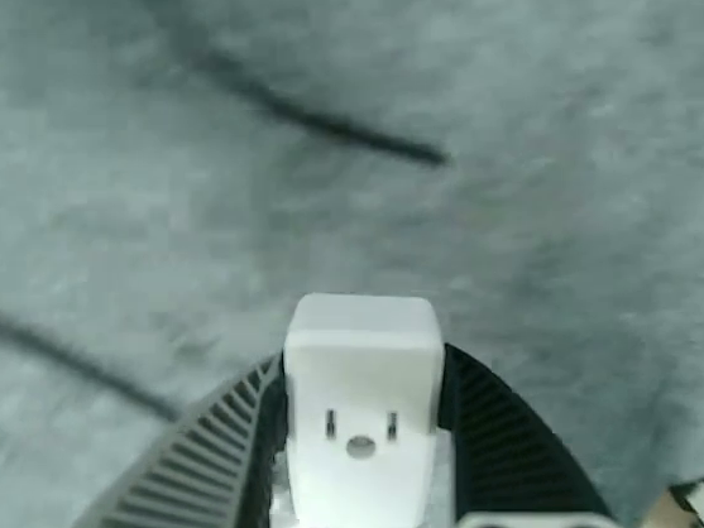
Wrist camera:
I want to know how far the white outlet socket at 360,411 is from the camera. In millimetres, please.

115

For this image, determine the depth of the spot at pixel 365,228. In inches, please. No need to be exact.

7

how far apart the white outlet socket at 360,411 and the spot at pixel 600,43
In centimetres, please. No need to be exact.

11

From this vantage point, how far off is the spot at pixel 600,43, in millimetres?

150

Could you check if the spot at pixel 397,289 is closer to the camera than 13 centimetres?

No.

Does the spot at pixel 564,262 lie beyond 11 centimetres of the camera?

Yes.

